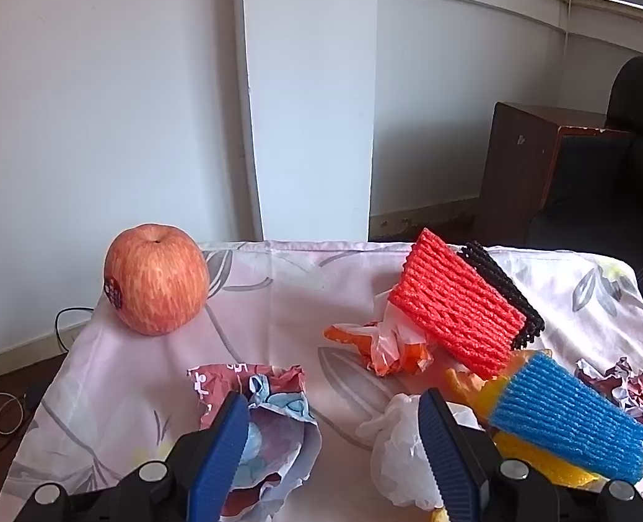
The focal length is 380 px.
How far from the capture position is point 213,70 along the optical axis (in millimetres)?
713

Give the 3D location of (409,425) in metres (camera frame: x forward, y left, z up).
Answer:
(0.158, -0.039, -0.073)

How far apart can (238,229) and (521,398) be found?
0.851m

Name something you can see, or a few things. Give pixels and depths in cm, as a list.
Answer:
- white pillar (308, 60): 67.7 cm
- torn printed wrapper (269, 425): 19.3 cm
- apple (156, 279): 24.0 cm

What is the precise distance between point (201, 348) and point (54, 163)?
705 mm

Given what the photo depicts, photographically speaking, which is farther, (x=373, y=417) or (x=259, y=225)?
(x=259, y=225)

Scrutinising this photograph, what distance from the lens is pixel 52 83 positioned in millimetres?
578

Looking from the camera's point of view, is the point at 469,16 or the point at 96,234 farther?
the point at 469,16

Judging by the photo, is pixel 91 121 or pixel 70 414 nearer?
pixel 70 414

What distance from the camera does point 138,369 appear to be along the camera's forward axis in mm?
240

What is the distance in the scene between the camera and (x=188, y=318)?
27.2 centimetres

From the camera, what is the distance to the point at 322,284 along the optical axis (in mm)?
311

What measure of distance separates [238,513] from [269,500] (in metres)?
0.021

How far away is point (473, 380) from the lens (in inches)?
8.11

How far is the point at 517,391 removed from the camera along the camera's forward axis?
16.9cm

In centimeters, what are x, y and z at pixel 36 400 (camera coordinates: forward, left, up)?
(72.1, 72.8, -32.6)

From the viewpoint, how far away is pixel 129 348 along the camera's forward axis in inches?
10.06

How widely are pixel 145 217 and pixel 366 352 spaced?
29.98 inches
